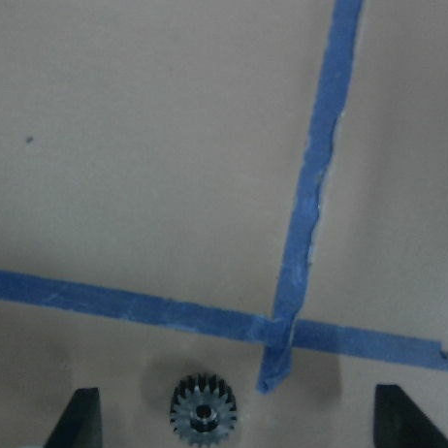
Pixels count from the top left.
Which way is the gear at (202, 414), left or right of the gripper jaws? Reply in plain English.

Left, as far as I can tell.

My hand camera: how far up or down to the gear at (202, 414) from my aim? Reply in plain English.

That's 1 millimetre down, gripper frame.

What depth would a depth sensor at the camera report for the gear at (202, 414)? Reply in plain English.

149 millimetres or so.

